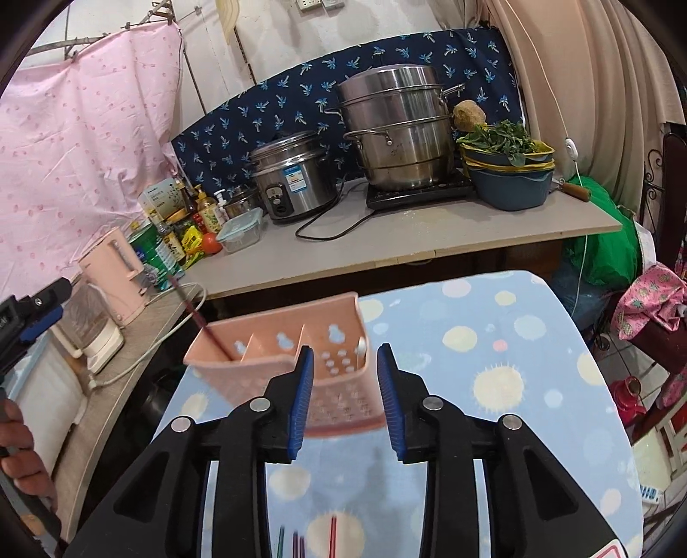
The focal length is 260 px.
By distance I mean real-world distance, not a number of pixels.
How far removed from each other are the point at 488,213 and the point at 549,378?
16.23 inches

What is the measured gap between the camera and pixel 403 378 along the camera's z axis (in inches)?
3.62

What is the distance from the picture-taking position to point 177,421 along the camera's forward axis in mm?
62

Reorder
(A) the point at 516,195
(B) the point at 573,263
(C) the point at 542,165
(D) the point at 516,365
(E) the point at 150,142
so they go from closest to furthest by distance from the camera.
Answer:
(D) the point at 516,365, (C) the point at 542,165, (A) the point at 516,195, (B) the point at 573,263, (E) the point at 150,142

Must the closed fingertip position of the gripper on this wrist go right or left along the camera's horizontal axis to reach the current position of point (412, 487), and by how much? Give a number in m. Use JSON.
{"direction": "right", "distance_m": 0.063}

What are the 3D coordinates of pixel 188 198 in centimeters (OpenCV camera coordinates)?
(-64.5, -37.2, 91.2)

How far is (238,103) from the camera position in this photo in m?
0.799

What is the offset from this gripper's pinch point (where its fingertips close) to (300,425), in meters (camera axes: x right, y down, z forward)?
(-0.016, 0.008, -0.052)

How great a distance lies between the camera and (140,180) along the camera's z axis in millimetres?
795

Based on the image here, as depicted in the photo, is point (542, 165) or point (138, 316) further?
point (138, 316)

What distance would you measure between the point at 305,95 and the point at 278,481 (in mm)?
1067

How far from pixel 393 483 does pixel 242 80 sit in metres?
1.336

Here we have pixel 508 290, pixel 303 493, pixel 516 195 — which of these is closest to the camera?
pixel 303 493

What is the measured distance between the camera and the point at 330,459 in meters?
0.250

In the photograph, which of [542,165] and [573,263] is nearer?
[542,165]

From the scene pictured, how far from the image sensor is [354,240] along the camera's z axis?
1.914 ft

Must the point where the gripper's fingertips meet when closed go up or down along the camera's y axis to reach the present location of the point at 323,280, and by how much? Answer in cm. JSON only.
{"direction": "up", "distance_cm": 5.3}

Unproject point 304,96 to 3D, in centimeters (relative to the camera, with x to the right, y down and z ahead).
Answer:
(-15.0, -69.8, 77.7)

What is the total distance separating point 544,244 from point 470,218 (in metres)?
0.220

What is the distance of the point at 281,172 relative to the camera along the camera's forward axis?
698 millimetres

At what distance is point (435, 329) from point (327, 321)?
18.0 centimetres

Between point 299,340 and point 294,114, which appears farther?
point 294,114

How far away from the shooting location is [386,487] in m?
0.206

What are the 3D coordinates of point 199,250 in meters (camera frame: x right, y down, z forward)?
(-0.505, -0.131, 0.822)

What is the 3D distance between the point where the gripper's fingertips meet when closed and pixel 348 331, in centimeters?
12.7

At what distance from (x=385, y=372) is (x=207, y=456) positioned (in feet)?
0.236

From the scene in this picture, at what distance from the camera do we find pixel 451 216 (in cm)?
55.7
